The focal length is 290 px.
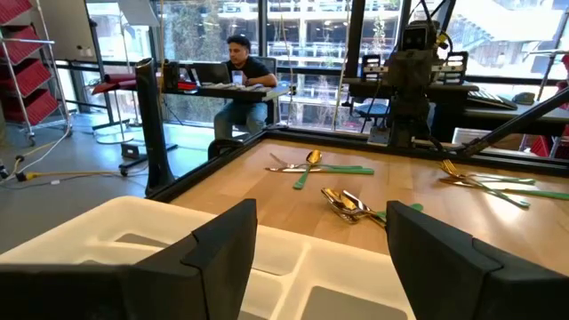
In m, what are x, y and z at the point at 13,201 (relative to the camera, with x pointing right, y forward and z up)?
(-2.249, 2.343, -0.319)

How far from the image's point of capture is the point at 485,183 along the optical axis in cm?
56.0

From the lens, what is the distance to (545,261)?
1.159 feet

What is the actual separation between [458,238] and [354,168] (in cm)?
56.2

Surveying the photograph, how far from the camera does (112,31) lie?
12.274 ft

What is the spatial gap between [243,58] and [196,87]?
565 mm

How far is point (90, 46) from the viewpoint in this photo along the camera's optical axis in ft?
12.170

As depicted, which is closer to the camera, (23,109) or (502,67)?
(502,67)

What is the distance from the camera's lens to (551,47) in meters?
2.674

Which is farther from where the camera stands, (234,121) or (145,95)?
(234,121)

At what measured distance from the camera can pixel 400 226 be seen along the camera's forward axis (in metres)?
0.090

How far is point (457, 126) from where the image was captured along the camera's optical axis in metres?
0.860

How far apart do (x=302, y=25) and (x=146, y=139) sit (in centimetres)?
213.0

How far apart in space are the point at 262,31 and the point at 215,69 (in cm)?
116.1

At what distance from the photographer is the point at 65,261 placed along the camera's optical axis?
308mm

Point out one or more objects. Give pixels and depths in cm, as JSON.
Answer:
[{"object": "person", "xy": [255, 68], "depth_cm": 266.8}]

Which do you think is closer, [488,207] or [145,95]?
[488,207]

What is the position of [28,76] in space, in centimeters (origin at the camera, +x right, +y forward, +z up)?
(-310.1, 341.8, 102.9)
